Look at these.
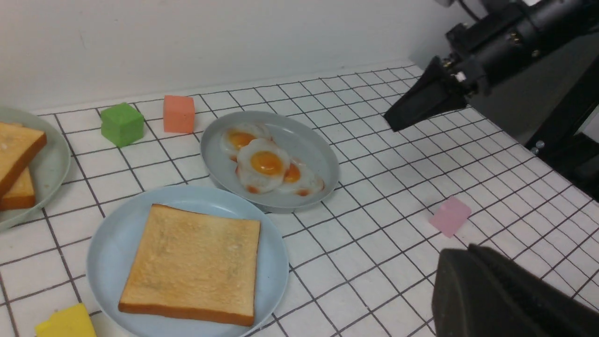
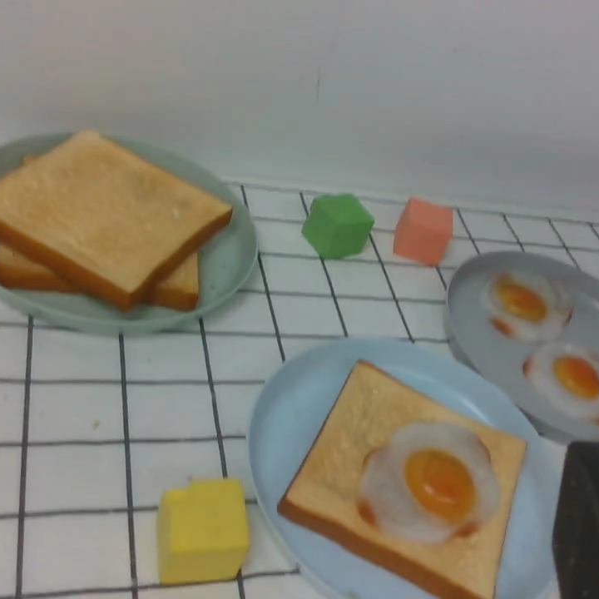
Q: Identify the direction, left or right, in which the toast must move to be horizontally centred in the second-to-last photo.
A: right
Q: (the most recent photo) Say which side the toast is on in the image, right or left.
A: right
